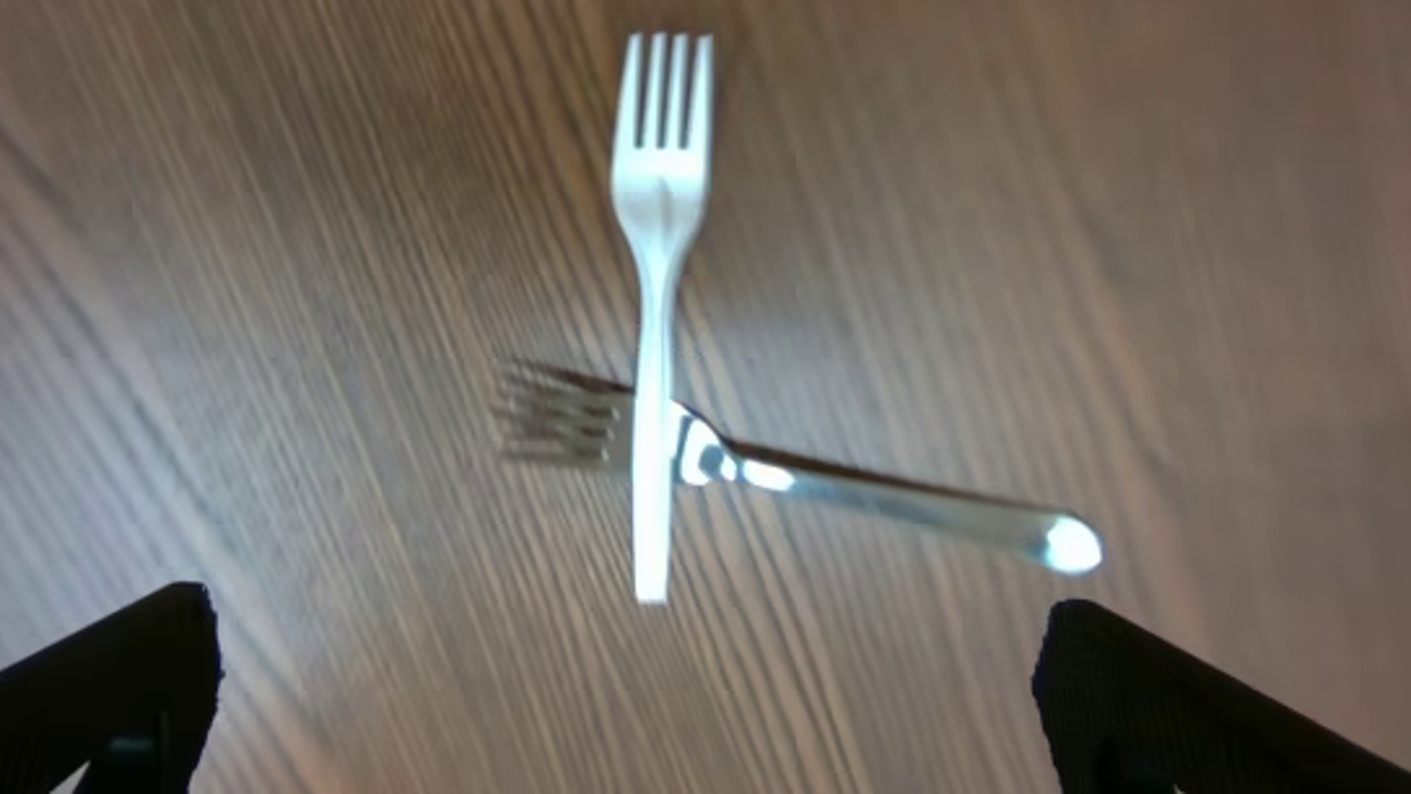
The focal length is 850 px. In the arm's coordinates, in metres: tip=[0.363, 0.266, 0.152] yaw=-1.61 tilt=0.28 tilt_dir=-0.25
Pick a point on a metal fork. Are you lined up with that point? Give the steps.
Metal fork: pixel (564, 413)
Where the gripper would land: (598, 348)
Gap right in the picture ≈ -0.010 m
Gap up in the picture ≈ -0.019 m
Picture right, in the arm's axes = (cos(yaw), sin(yaw)) = (cos(-1.61), sin(-1.61)) = (-0.039, -0.999)
Picture up, in the arm's axes = (-sin(yaw), cos(yaw)) = (0.999, -0.039)
Move = gap right · picture right + gap up · picture up = -0.010 · (-0.039, -0.999) + (-0.019) · (0.999, -0.039) = (-0.019, 0.011) m
Goal = tip + move = (0.363, 0.266) + (-0.019, 0.011) = (0.344, 0.277) m
Distance to move = √((-0.019)² + 0.011²) = 0.022 m
Lined up (within 0.02 m)? 0.022 ≥ 0.02, so no
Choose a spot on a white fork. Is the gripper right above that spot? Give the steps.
White fork: pixel (662, 146)
Where the gripper would land: (598, 348)
Gap right in the picture ≈ 0.018 m
Gap up in the picture ≈ 0.059 m
Picture right, in the arm's axes = (cos(yaw), sin(yaw)) = (cos(-1.61), sin(-1.61)) = (-0.039, -0.999)
Picture up, in the arm's axes = (-sin(yaw), cos(yaw)) = (0.999, -0.039)
Move = gap right · picture right + gap up · picture up = 0.018 · (-0.039, -0.999) + 0.059 · (0.999, -0.039) = (0.058, -0.020) m
Goal = tip + move = (0.363, 0.266) + (0.058, -0.020) = (0.421, 0.246) m
Distance to move = √(0.058² + (-0.020)²) = 0.061 m
Lined up (within 0.02 m)? 0.061 ≥ 0.02, so no
